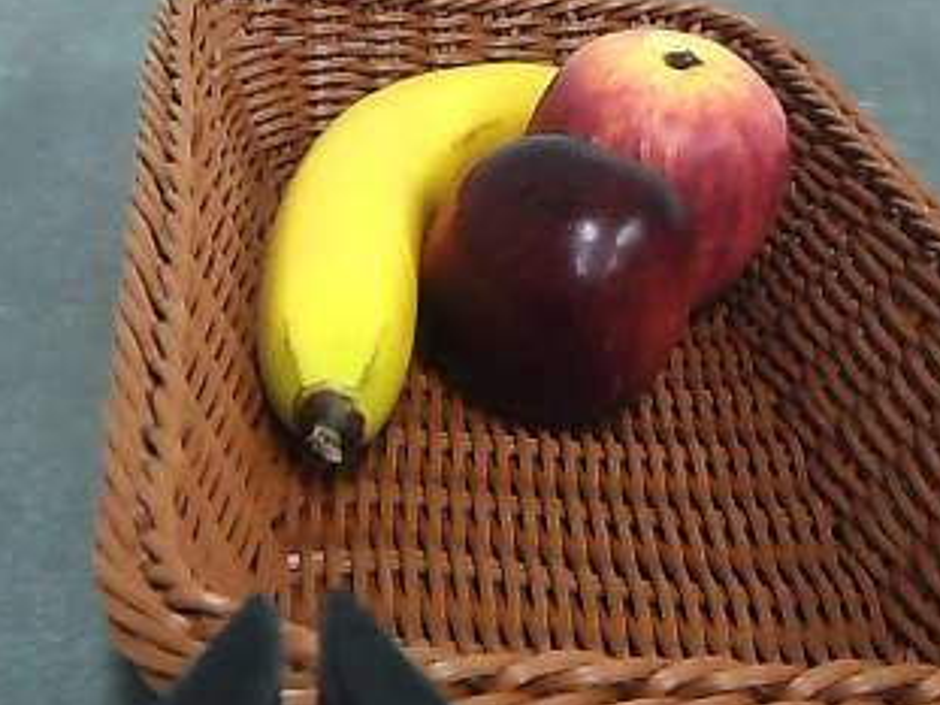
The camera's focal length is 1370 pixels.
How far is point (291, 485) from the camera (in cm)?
29.8
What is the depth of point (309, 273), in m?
0.305
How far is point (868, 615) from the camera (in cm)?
28.8
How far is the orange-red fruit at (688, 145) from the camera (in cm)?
35.4
